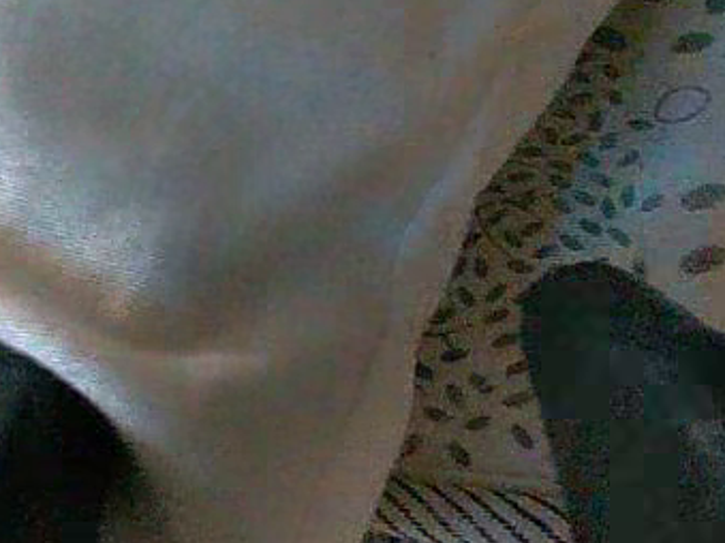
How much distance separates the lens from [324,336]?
9.0cm

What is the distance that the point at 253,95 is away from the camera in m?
0.081

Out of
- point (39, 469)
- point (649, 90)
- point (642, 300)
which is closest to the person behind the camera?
point (39, 469)

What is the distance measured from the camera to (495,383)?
13.5cm

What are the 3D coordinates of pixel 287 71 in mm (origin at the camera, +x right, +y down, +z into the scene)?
(-7, -19, 83)

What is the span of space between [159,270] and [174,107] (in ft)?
0.049

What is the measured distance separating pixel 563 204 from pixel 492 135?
0.040 m

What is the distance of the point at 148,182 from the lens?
2.99 inches

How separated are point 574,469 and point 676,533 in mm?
19

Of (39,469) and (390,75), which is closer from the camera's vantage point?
(39,469)

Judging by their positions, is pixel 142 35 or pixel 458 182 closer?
pixel 142 35

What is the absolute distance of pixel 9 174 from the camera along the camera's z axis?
0.072 m

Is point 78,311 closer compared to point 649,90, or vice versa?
point 78,311

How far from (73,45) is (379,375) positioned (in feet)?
0.162

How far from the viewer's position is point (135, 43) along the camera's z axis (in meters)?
0.076

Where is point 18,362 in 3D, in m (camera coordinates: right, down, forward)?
(-0.028, 0.007, 0.068)

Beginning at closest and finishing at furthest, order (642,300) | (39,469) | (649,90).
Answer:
(39,469)
(642,300)
(649,90)

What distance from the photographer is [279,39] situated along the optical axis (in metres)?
0.083

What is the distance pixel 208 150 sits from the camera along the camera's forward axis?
0.079m

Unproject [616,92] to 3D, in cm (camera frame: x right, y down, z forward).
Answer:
(4.2, -3.0, 15.1)

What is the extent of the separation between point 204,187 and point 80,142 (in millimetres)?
12

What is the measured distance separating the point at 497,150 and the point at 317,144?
34mm

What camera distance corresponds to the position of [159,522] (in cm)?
8.2
